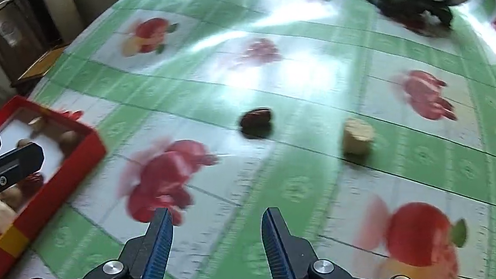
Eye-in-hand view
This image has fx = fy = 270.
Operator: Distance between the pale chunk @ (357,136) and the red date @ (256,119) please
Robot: Around 9.0 centimetres.
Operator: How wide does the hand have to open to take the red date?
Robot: 2.8 centimetres
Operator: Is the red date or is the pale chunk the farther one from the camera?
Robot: Probably the red date.
